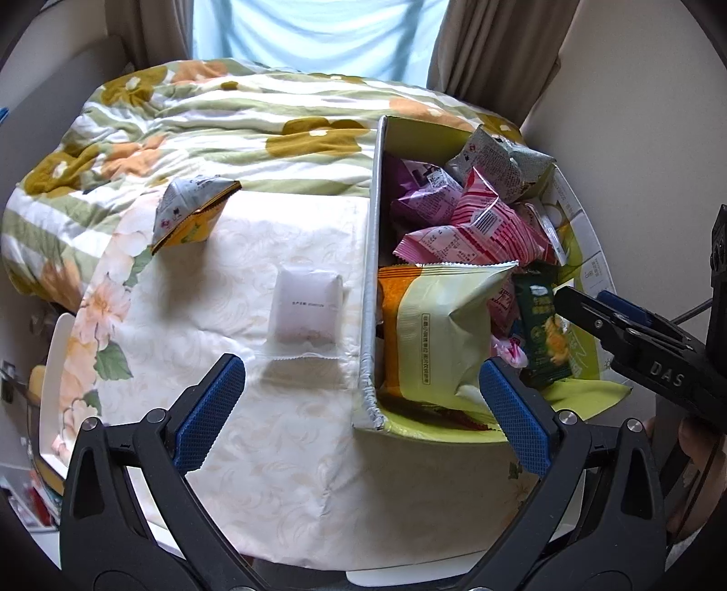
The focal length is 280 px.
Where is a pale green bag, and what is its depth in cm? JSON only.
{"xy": [445, 332], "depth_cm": 15.0}
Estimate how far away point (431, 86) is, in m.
1.129
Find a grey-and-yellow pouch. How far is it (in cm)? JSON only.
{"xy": [191, 213], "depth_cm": 24.8}
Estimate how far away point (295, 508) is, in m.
0.185
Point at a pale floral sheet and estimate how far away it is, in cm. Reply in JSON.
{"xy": [281, 436], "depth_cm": 22.0}
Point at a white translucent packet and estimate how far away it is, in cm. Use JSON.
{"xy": [307, 304], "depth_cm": 25.3}
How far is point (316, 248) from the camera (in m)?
0.326
